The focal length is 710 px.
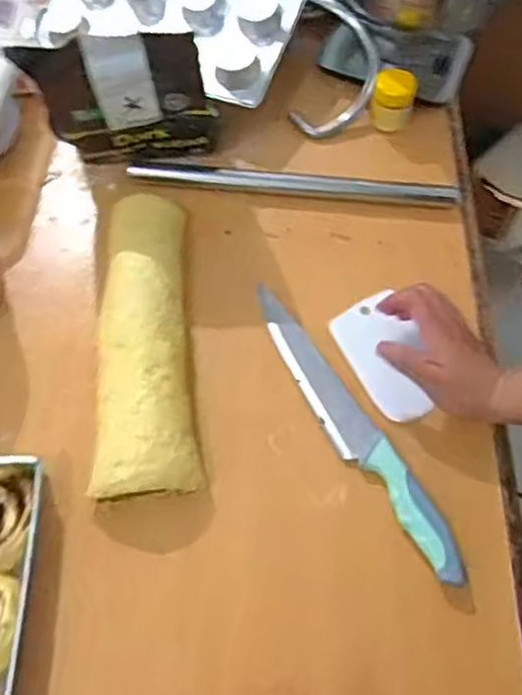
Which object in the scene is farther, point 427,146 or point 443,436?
point 427,146

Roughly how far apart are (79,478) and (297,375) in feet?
0.679

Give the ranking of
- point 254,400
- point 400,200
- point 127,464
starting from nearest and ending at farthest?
point 127,464
point 254,400
point 400,200

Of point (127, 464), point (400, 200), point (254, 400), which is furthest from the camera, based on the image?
point (400, 200)

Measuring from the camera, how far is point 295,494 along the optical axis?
0.634 m

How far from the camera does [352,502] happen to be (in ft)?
2.071

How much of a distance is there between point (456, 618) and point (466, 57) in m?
0.611

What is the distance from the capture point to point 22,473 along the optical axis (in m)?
0.611

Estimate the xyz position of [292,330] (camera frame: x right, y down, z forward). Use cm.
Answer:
(3.0, -2.0, 68.4)

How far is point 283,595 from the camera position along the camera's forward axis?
1.980 feet

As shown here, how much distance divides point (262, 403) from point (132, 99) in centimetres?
31.3

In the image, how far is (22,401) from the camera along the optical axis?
66.7 centimetres

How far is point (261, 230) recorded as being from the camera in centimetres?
73.5

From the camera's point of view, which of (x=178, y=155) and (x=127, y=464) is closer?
(x=127, y=464)

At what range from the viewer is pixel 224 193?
2.476ft

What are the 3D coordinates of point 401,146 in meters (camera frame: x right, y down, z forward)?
(0.164, -0.235, 0.793)

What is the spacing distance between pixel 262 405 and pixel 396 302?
152 mm

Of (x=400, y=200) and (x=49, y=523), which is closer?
(x=49, y=523)

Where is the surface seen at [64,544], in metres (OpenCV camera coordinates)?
(-0.157, 0.150, 0.615)

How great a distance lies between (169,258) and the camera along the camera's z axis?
2.242 feet

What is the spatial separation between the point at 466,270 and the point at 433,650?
33.8cm

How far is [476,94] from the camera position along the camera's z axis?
1.326 meters

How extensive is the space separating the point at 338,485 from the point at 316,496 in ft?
0.068
